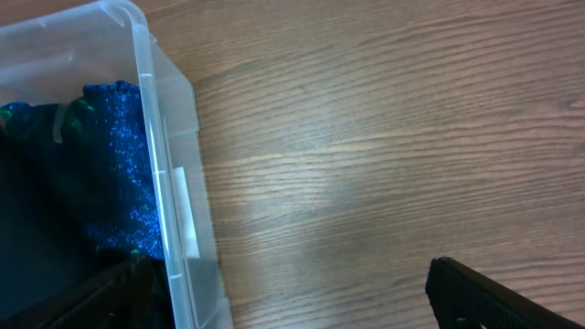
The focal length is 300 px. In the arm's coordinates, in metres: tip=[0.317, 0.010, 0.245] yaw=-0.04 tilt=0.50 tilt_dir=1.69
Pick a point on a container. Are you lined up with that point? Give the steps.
Container: pixel (88, 45)
Where the gripper would land: (309, 208)
Error right in the picture ≈ -0.213 m
Error up in the picture ≈ 0.160 m
Picture right, in the arm's axes = (cos(yaw), sin(yaw)) = (cos(-0.04), sin(-0.04)) = (0.999, -0.040)
Picture up, in the arm's axes = (-sin(yaw), cos(yaw)) = (0.040, 0.999)
Move = error right * picture right + error up * picture up = -0.213 * (0.999, -0.040) + 0.160 * (0.040, 0.999) = (-0.206, 0.168) m
Target = tip + move = (0.317, 0.010) + (-0.206, 0.168) = (0.111, 0.178) m
Distance to move = sqrt((-0.206)^2 + 0.168^2) = 0.266 m
Lined up (within 0.02 m)? 0.266 >= 0.02, so no
